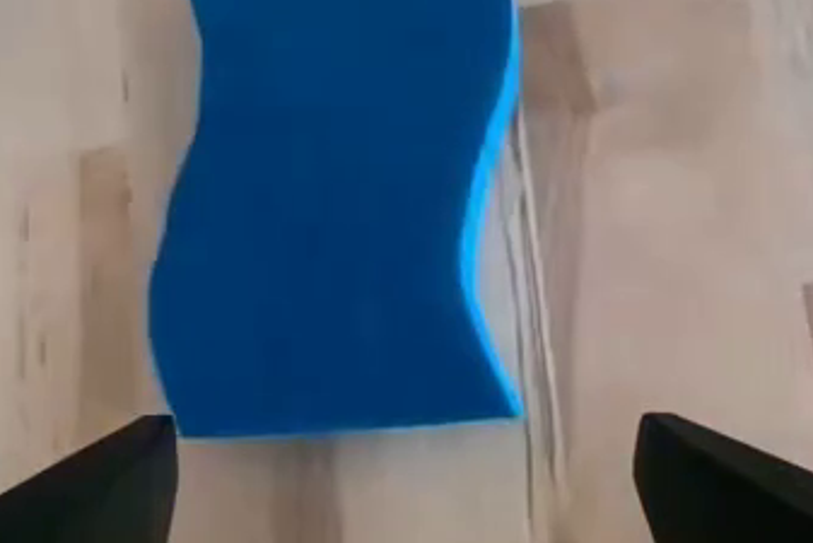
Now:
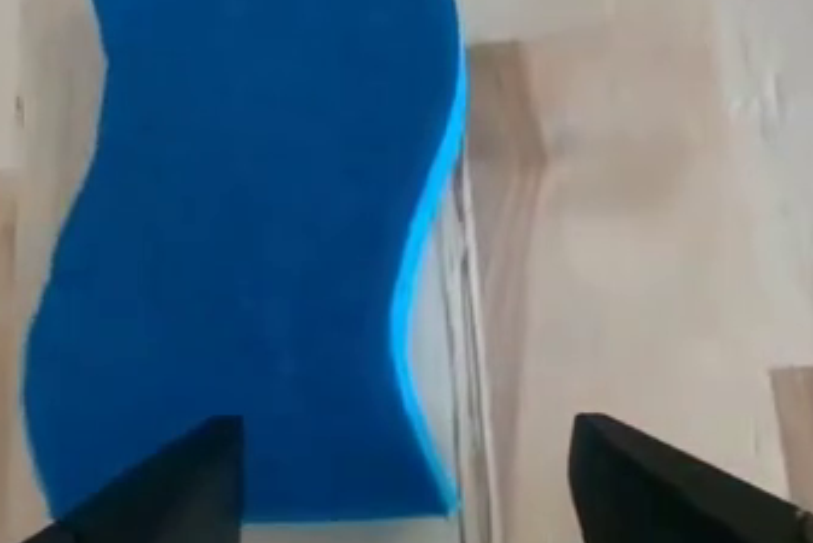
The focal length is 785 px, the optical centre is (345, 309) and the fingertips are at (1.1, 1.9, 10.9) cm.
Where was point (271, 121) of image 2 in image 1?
[348, 90]
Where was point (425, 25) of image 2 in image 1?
out of view
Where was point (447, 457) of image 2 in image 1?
[512, 376]
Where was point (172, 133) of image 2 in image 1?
[264, 104]
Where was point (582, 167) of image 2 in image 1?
[628, 112]
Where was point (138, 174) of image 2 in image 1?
[237, 142]
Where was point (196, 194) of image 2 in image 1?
[287, 157]
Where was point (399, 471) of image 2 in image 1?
[470, 384]
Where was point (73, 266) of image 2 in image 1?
[186, 222]
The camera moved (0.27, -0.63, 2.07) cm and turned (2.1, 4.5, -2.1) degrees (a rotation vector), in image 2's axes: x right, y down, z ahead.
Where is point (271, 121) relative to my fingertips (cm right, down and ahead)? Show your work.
Same point in image 1: (348, 90)
Lens distortion: small
With the camera's turn undone = (348, 90) rotated by (-2.1, -4.5, 2.1) degrees = (294, 119)
Disparity in x = 294 - 271 = 23 px
Pixels from centre = 294 - 345 = -51 px
Depth = (focal length * move right - pixels from centre * move ahead) / disparity = (785 * 0.27 - (-51) * 2.07) / 23 = (211.95 - (-105.57)) / 23 = 317.52 / 23 = 13.8 cm
Right of the camera = (x - centre x) * depth / focal length = (271 - 345) * 13.8 / 785 = -1.3 cm
Down from the camera = (y - centre y) * depth / focal length = (121 - 309) * 13.8 / 785 = -3.3 cm
From the fingertips = (right, down, depth) - fingertips = (-1.3, -3.3, 13.8) - (1.1, 1.9, 10.9) = (-2.4, -5.2, 2.9) cm
Would closing now pinch that exact spot? no
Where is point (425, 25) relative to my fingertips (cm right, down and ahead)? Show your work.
Same point in image 1: out of view, so can't triangulate
Estimated depth ≈ 13.3 cm
Right of the camera = (x - centre x) * depth / focal length = (425 - 345) * 13.3 / 785 = 1.4 cm
Down from the camera = (y - centre y) * depth / focal length = (25 - 309) * 13.3 / 785 = -4.8 cm
From the fingertips = (right, down, depth) - fingertips = (1.4, -4.8, 13.3) - (1.1, 1.9, 10.9) = (0.3, -6.7, 2.4) cm
Would closing now pinch that exact spot? no
